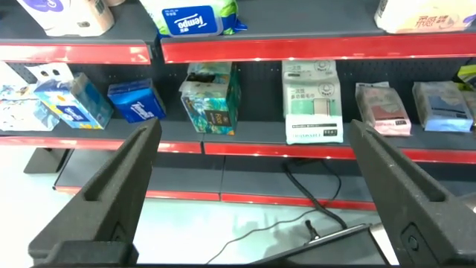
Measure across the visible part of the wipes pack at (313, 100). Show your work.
Real span ≈ 17.0 cm
Opposite edges: (284, 102), (339, 100)
Apparent span = √((339 − 284)² + (102 − 100)²) = 55 px
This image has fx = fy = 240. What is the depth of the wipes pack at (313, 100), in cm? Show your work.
Distance = focal length × real span / apparent span = 240 × 17.0 / 55 = 74.2 cm
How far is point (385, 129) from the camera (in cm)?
75.8
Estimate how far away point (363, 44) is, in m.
0.448
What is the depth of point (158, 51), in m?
0.500
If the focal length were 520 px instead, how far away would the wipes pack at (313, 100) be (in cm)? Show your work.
Distance = focal length × real span / apparent span = 520 × 17.0 / 55 = 160.7 cm
